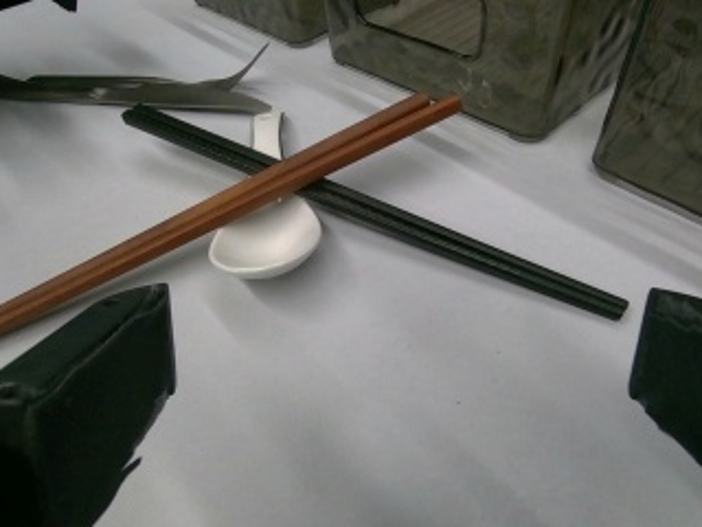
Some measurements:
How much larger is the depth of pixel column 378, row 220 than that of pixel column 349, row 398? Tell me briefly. Looks like 4 cm.
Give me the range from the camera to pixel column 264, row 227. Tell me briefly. 20 cm or so.
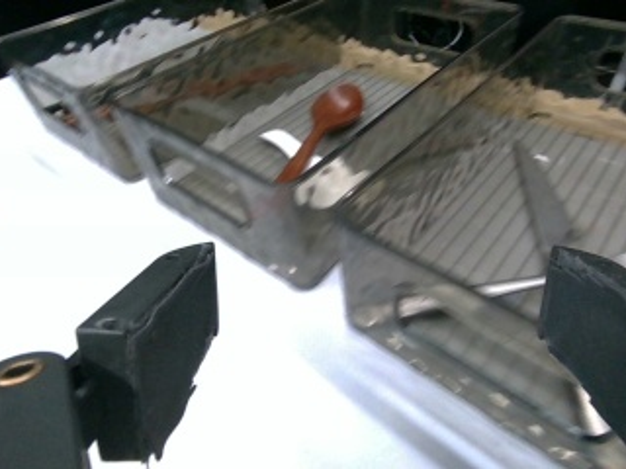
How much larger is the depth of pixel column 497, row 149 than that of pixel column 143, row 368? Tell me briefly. Looks like 24 cm.
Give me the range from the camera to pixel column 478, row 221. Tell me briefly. 26 cm or so.
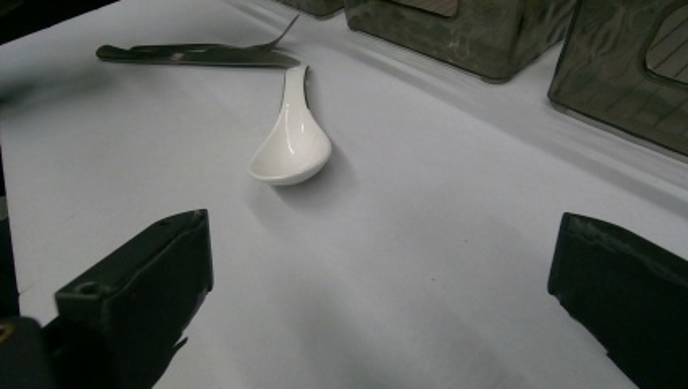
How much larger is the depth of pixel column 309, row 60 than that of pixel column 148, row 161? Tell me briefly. Looks like 5 cm.
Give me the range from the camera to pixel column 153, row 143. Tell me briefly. 24 cm or so.
